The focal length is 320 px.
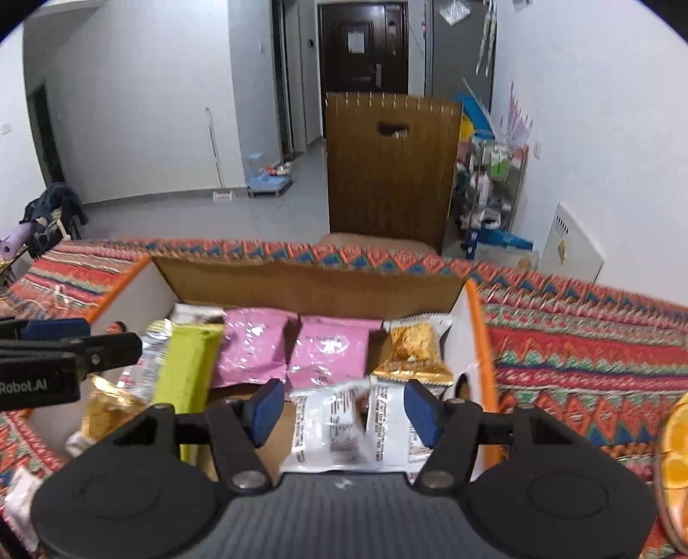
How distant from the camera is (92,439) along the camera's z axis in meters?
0.175

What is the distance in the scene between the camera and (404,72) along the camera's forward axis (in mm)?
3280

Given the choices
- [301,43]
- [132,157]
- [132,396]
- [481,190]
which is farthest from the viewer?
[301,43]

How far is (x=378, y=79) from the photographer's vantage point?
3417 mm

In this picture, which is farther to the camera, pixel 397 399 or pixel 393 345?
pixel 393 345

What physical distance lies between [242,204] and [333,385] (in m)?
2.515

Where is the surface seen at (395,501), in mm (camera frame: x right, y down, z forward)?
(9, 34, 50)

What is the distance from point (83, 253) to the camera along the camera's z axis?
0.470 m

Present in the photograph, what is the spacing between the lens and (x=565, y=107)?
2.823 feet

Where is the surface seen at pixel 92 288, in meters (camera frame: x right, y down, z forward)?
(-0.390, -0.033, 0.379)

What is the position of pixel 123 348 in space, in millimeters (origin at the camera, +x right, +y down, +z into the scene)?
(-111, 19, 131)

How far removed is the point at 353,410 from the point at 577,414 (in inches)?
7.97

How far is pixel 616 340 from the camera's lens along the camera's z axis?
10.94 inches

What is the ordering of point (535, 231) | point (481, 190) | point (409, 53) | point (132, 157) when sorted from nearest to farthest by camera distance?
point (535, 231) < point (481, 190) < point (132, 157) < point (409, 53)

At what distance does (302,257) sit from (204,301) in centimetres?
14.2

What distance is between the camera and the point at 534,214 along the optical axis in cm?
129.5

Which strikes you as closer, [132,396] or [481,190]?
[132,396]

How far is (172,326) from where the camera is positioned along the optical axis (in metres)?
0.279

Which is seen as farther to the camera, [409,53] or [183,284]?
[409,53]

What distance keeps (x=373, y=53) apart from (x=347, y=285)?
4423 mm

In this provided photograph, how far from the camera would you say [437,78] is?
1995mm

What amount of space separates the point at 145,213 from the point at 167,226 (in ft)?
1.804

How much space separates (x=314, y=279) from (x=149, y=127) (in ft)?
10.114
